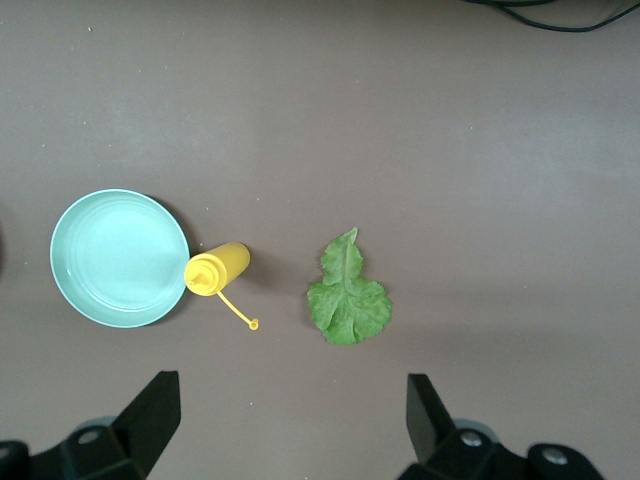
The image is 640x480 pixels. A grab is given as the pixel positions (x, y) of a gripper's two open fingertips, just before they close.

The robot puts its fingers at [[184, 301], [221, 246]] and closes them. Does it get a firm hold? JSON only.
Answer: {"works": true}

